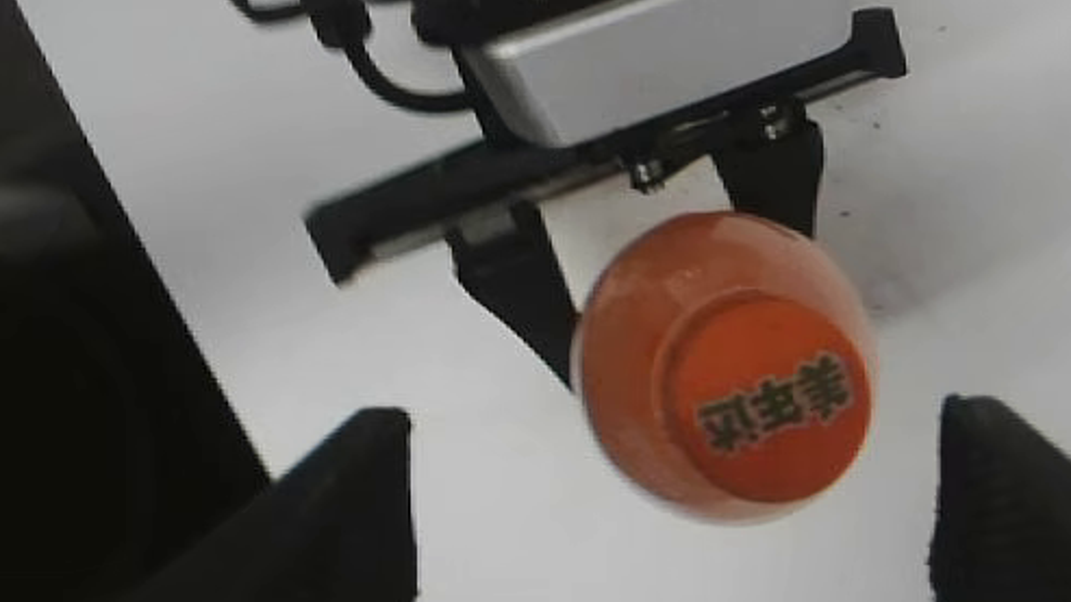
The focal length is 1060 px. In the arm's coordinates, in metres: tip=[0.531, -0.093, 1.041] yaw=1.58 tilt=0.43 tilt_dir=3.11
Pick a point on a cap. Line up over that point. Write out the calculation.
Cap: pixel (765, 392)
Where the gripper would land: (675, 448)
Gap right in the image ≈ 0.012 m
Gap up in the image ≈ 0.008 m
Image right, in the arm's axes = (cos(yaw), sin(yaw)) = (cos(1.58), sin(1.58)) = (-0.009, 1.000)
Image up, in the arm's axes = (-sin(yaw), cos(yaw)) = (-1.000, -0.009)
Move = gap right * image right + gap up * image up = 0.012 * (-0.009, 1.000) + 0.008 * (-1.000, -0.009) = (-0.008, 0.012) m
New position = tip + move = (0.531, -0.093) + (-0.008, 0.012) = (0.523, -0.081) m
Distance to move = sqrt((-0.008)^2 + 0.012^2) = 0.014 m
Lined up to begin with (within 0.02 m)? 0.014 < 0.02, so yes
